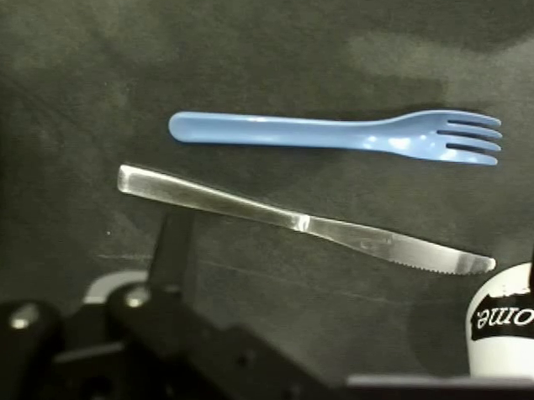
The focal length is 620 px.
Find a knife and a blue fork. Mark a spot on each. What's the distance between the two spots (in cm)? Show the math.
Knife: at (304, 223), depth ≈ 35.3 cm
Blue fork: at (304, 132), depth ≈ 32.6 cm
Difference across the image ≈ 5.0 cm
Depth difference = 35.3 - 32.6 = 2.7 cm
Straight-line distance = √(difference across the image² + depth difference²) = √(5.0² + 2.7²) = 5.7 cm
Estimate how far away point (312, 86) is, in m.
0.322
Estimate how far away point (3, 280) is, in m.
0.428
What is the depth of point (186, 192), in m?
0.364
